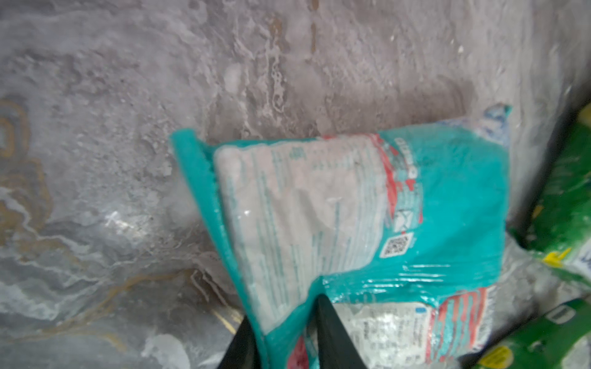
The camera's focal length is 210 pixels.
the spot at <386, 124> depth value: 10.5 cm.
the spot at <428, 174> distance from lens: 8.0 cm.
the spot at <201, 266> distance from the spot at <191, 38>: 8.5 cm.
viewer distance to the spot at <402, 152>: 8.0 cm.
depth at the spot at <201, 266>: 9.1 cm.
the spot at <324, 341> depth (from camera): 7.1 cm.
